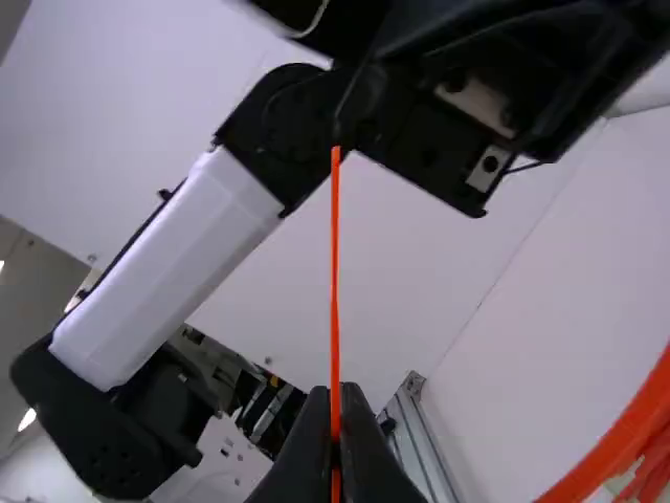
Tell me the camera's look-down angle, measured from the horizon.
About 7°
